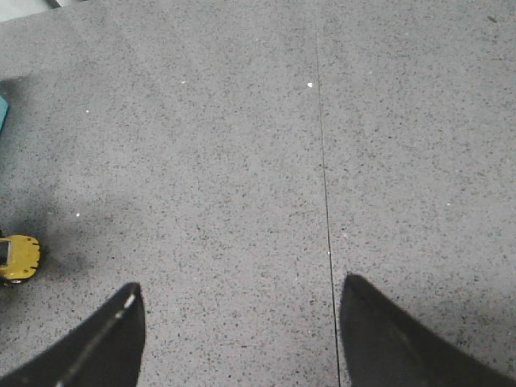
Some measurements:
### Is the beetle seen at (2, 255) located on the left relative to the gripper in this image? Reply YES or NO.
YES

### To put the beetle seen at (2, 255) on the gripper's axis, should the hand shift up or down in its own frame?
down

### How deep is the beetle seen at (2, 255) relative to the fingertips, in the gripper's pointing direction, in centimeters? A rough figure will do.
25 centimeters

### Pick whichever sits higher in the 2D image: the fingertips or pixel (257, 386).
the fingertips

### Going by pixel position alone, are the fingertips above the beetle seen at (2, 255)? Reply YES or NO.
NO

